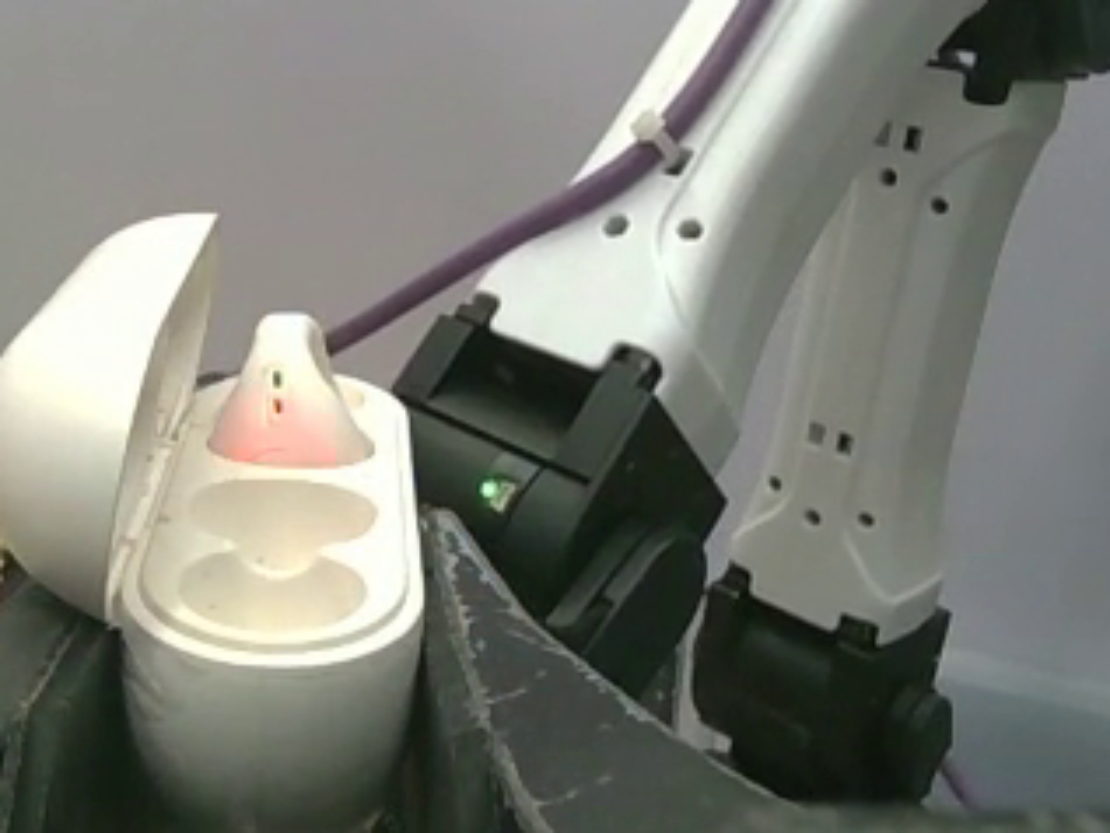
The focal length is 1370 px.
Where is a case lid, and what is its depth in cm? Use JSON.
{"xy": [92, 390], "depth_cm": 10.3}
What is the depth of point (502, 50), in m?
0.79
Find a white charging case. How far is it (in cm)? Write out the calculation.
Pixel: (260, 582)
Opposite edges: (80, 262), (387, 793)
Size in pixels = sqrt((387 - 80)**2 + (793 - 262)**2) = 613 px
Actual size ~ 5.0 cm
Depth = focal length * actual size / size in pixels = 1370 * 5.0 / 613 = 11.2 cm
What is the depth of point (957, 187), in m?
0.43
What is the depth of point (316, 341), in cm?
13.1
